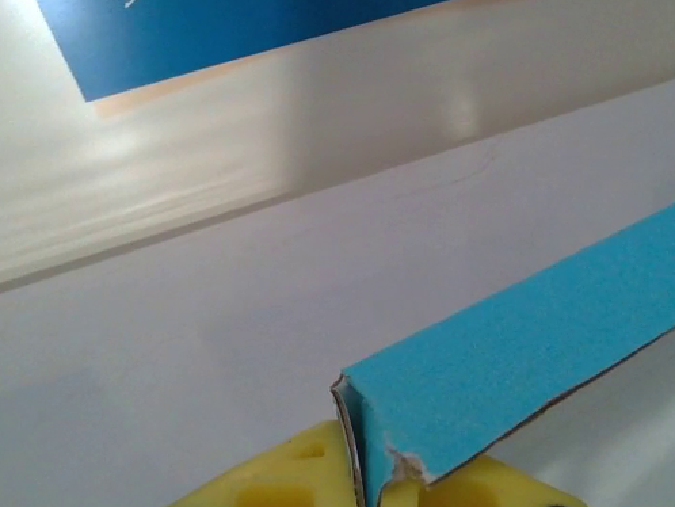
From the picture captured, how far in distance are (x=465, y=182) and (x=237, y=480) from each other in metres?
0.397

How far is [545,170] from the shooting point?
42.4 centimetres

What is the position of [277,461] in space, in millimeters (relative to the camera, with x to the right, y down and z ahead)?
(-9, 30, 77)

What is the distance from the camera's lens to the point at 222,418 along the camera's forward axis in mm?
282

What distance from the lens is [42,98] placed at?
44.4cm

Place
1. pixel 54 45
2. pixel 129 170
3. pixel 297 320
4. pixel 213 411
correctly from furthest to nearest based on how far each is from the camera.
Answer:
pixel 129 170, pixel 54 45, pixel 297 320, pixel 213 411

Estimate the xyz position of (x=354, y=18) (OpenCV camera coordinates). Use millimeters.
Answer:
(15, -202, 457)

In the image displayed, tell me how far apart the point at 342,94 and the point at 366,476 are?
44.8 cm

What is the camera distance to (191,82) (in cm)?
45.8

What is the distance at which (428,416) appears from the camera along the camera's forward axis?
0.236 ft

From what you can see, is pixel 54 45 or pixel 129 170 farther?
pixel 129 170

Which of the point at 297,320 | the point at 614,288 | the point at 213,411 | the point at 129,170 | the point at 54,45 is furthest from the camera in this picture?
the point at 129,170

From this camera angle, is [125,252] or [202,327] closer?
[202,327]

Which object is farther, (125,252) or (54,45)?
(125,252)

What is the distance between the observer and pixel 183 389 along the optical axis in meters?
0.309

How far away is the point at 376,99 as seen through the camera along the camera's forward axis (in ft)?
1.613

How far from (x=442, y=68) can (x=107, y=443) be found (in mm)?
404

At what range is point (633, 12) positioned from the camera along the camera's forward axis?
49.7 centimetres

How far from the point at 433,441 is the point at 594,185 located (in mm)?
372

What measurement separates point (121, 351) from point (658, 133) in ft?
1.470

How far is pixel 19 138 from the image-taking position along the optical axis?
455 mm

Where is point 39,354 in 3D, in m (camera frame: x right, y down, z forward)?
(-0.208, 0.071, 0.380)

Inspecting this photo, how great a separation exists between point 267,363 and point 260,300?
0.067m
